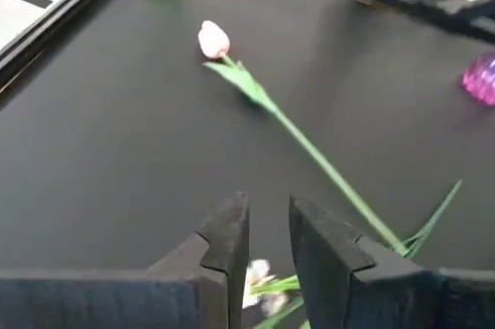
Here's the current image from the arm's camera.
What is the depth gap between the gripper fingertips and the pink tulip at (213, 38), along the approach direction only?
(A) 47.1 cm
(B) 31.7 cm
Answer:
B
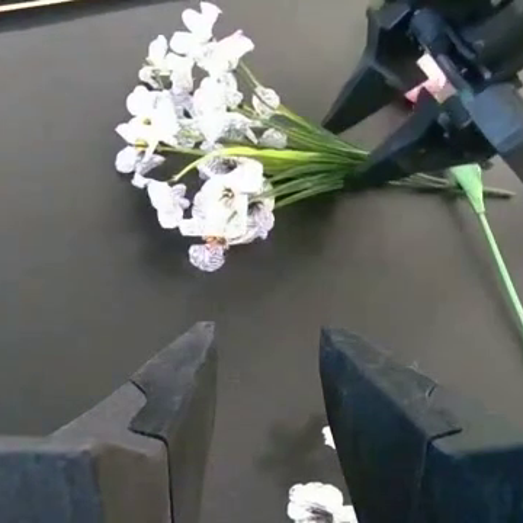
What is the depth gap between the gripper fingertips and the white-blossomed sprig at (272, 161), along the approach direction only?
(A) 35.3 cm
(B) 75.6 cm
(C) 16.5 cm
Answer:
C
